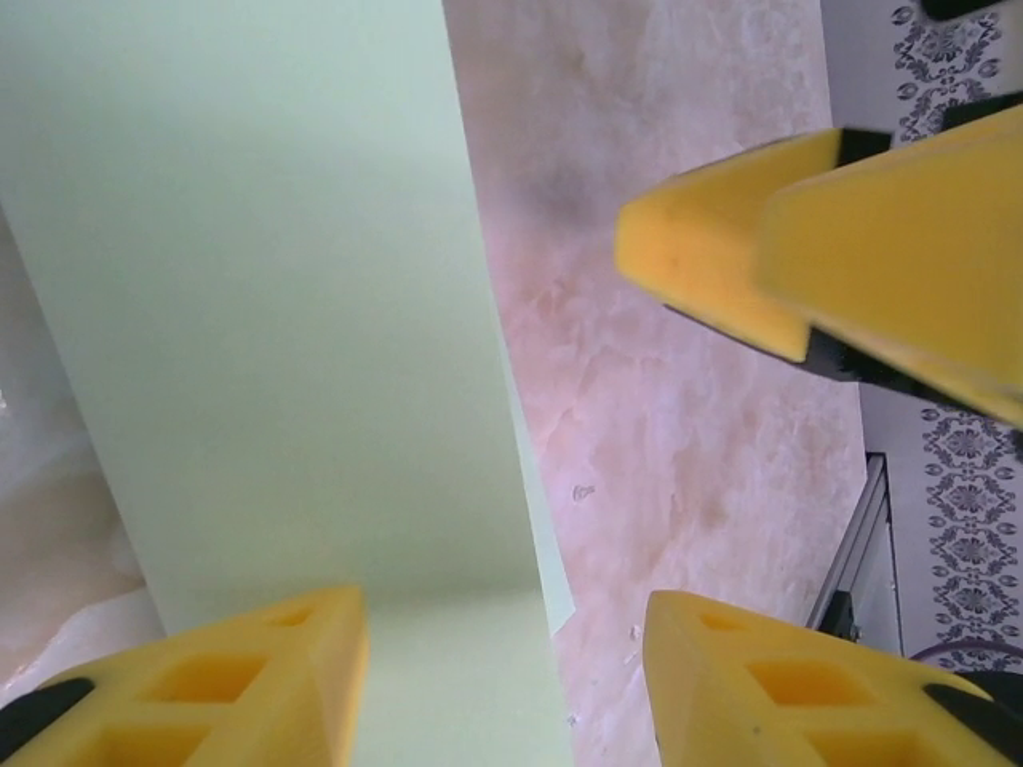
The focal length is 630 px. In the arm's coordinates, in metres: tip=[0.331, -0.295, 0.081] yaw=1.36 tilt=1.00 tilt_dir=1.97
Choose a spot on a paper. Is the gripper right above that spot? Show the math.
Paper: at (235, 182)
Spot straight below the gripper: (432, 600)
Offset right in the picture ≈ -0.031 m
Offset up in the picture ≈ 0.063 m
Picture right, in the arm's axes = (cos(yaw), sin(yaw)) = (cos(1.36), sin(1.36)) = (0.209, 0.978)
Picture up, in the arm's axes = (-sin(yaw), cos(yaw)) = (-0.978, 0.209)
Move = offset right × picture right + offset up × picture up = -0.031 × (0.209, 0.978) + 0.063 × (-0.978, 0.209) = (-0.068, -0.017) m
Target = tip + move = (0.331, -0.295) + (-0.068, -0.017) = (0.263, -0.312) m
Length of the move = √((-0.068)² + (-0.017)²) = 0.070 m
Lined up (within 0.02 m)? 0.070 ≥ 0.02, so no
